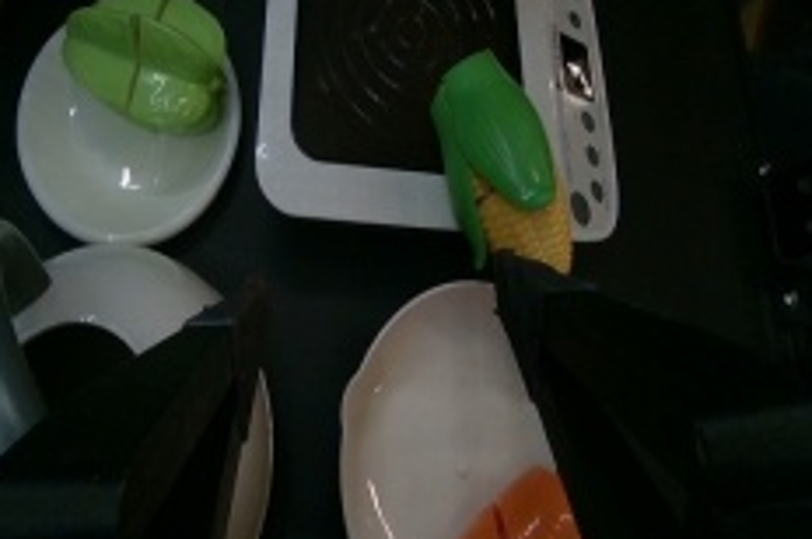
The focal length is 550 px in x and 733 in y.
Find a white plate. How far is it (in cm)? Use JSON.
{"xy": [103, 176], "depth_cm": 25.3}
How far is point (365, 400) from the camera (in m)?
0.234
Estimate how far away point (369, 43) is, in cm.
27.7
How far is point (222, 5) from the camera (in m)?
0.300
